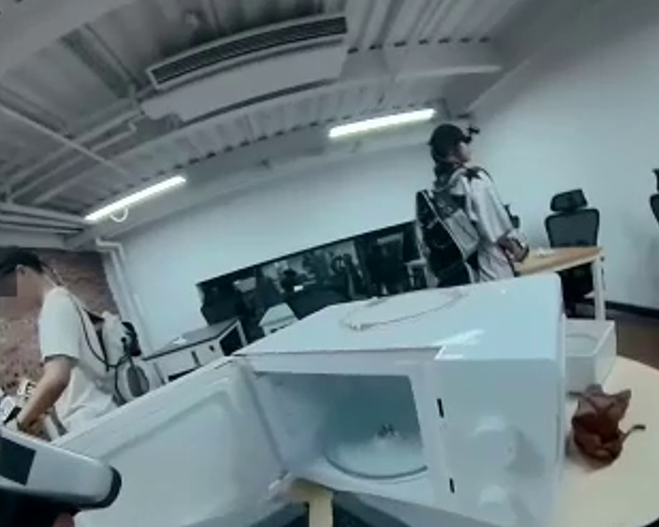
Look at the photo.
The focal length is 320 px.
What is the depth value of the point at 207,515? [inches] 14.9 inches
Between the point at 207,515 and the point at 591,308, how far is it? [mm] 2880 millimetres
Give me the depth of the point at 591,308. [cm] 215.0 centimetres
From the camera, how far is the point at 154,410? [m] 0.373 metres
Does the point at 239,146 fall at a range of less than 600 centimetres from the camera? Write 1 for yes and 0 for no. 1
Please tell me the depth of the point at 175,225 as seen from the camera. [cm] 425.9 centimetres
